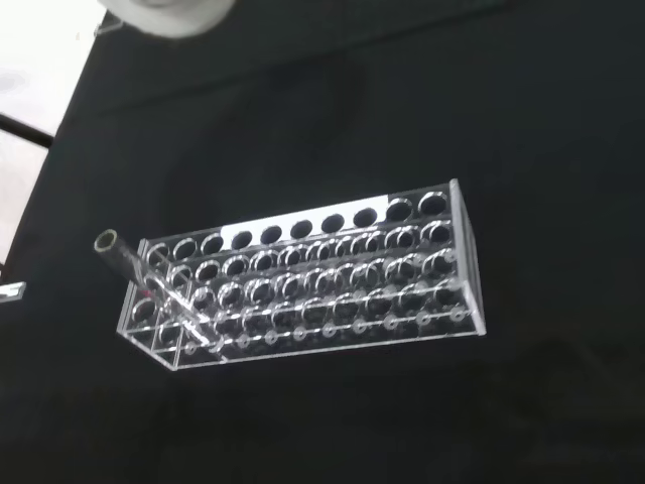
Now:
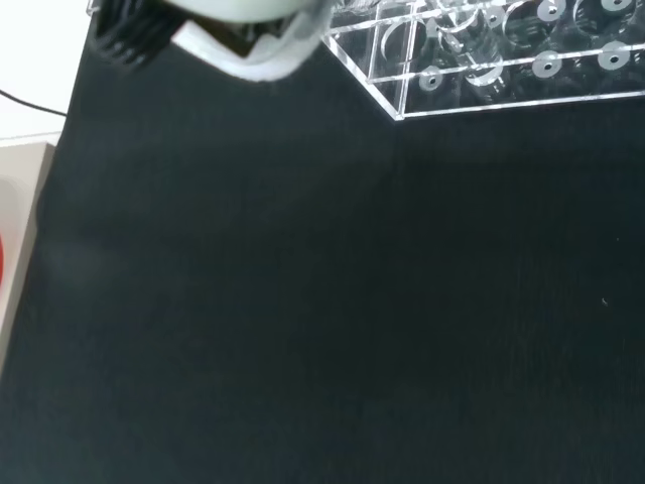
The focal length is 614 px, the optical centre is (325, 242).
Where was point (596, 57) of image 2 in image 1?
[264, 339]
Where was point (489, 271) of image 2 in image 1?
[212, 452]
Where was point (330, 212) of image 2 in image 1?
[132, 427]
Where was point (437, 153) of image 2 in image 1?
[192, 389]
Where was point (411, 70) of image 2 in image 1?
[181, 345]
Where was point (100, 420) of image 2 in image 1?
out of view
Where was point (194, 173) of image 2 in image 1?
[49, 409]
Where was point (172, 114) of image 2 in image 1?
[39, 372]
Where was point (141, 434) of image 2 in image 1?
out of view
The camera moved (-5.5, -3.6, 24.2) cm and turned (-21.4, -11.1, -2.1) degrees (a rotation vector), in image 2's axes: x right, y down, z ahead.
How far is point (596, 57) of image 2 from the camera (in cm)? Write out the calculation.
Match in image 1: (264, 339)
Lens distortion: small
Without the rotation = (264, 339) rotated by (21.4, 11.1, 2.1) degrees = (385, 106)
Shift in x = 385 - 596 = -211 px
Pixels from centre = 385 - 325 = 60 px
Depth = (focal length · move right - pixels from centre · move ahead) / shift = (614 · (-5.5) - 60 · 24.2) / (-211) = (-3377 - 1452) / (-211) = -4829 / (-211) = 22.9 cm
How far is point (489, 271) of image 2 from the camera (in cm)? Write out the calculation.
Match in image 1: (212, 452)
Lens distortion: small
Without the rotation = (212, 452) rotated by (21.4, 11.1, 2.1) degrees = (333, 211)
Shift in x = 333 - 489 = -156 px
Pixels from centre = 333 - 325 = 8 px
Depth = (focal length · move right - pixels from centre · move ahead) / shift = (614 · (-5.5) - 8 · 24.2) / (-156) = (-3377 - 193.6) / (-156) = -3570.6 / (-156) = 22.9 cm
